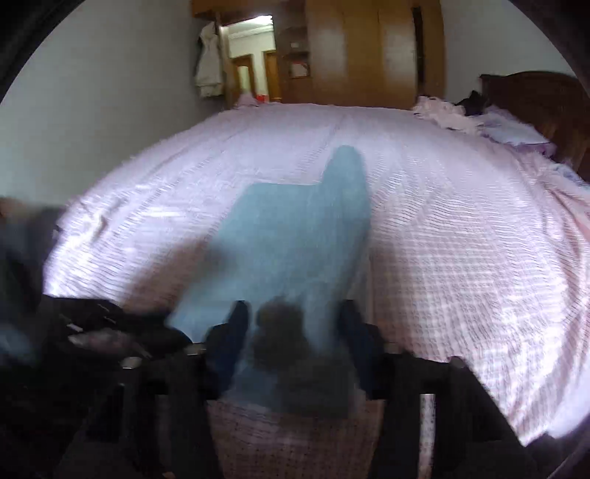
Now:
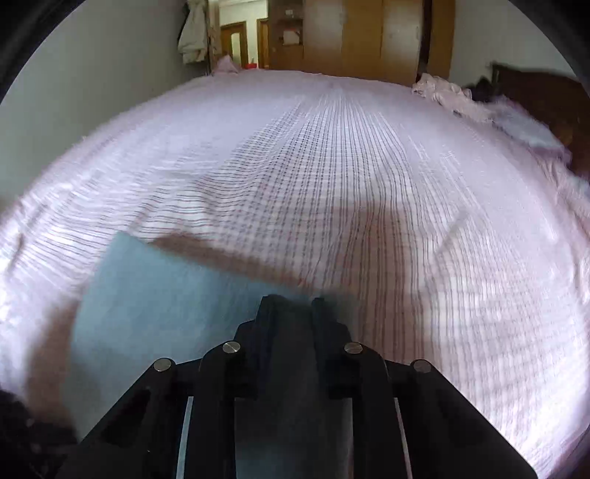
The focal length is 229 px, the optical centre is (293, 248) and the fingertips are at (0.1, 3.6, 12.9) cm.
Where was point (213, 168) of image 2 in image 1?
[286, 173]
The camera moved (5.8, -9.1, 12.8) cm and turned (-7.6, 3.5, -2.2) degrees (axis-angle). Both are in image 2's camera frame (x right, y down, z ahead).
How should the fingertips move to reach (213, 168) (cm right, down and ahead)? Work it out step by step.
Same point in image 1: (286, 173)
Lens distortion: too large to triangulate
Depth by eye ≈ 23.0 cm
Right of the camera ≈ -8.8 cm
Down from the camera ≈ -8.9 cm
Offset = (right, down, depth) − fingertips = (-8.8, -8.9, 23.0) − (0.1, 3.6, 12.9) = (-8.9, -12.5, 10.1) cm
Between the fingers? no
